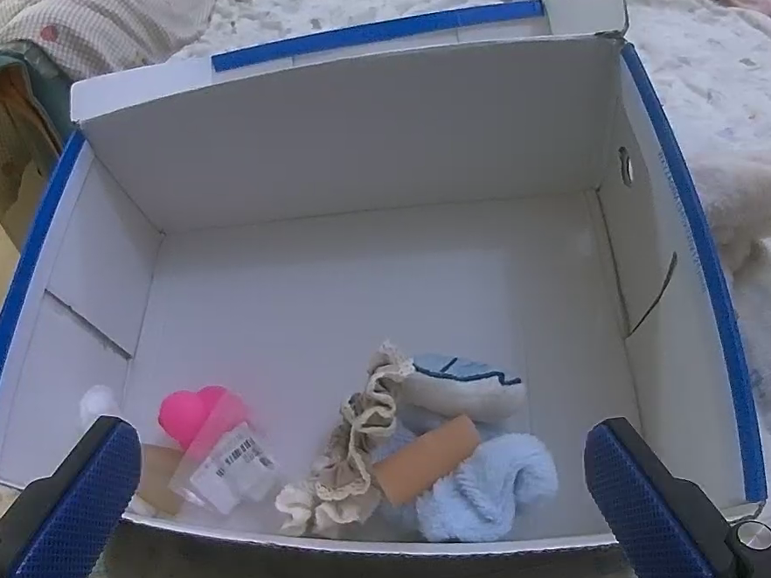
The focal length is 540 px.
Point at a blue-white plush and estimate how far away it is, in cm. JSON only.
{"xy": [468, 386], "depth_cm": 24.1}
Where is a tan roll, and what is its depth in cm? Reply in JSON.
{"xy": [428, 456], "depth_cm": 22.8}
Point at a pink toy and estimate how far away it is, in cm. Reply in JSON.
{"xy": [192, 414], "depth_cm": 27.3}
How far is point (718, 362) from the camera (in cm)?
15.9
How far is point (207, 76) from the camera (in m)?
0.50
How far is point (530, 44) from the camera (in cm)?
24.7
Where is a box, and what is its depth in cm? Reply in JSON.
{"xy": [400, 291], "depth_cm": 32.5}
